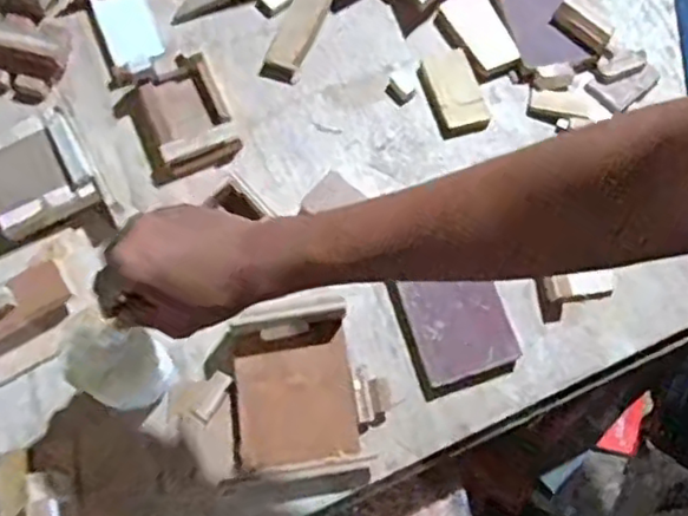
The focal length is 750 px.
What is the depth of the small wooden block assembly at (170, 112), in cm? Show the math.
Edges: (175, 58), (231, 160)
Physical size ≈ 11.5 cm
Apparent size = sqrt((231 - 175)^2 + (160 - 58)^2) = 116 px
Depth = focal length * physical size / apparent size = 750 * 11.5 / 116 = 74.4 cm
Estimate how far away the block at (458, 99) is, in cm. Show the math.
Edges: (438, 54), (469, 134)
Physical size ≈ 9.2 cm
Apparent size = sqrt((469 - 438)^2 + (134 - 54)^2) = 86 px
Depth = focal length * physical size / apparent size = 750 * 9.2 / 86 = 80.2 cm
